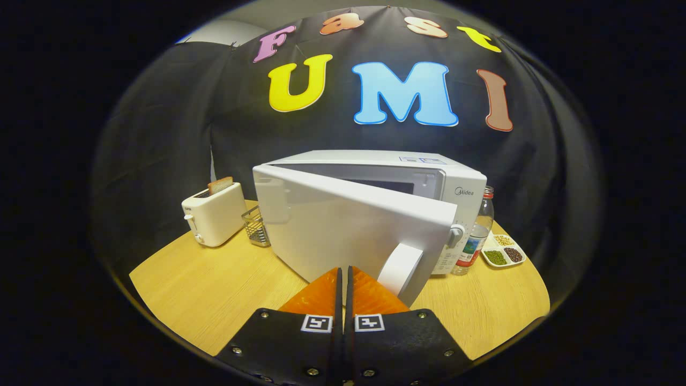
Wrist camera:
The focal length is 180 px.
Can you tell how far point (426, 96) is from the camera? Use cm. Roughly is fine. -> 44
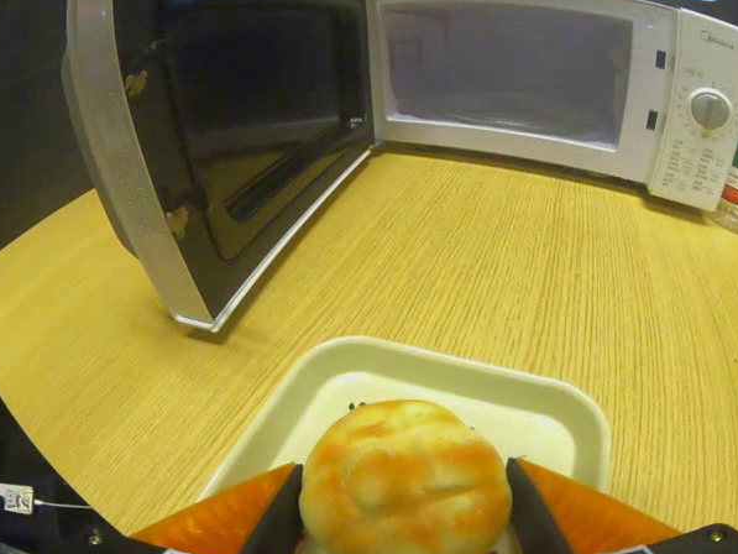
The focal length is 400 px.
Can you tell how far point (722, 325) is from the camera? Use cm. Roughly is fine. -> 20
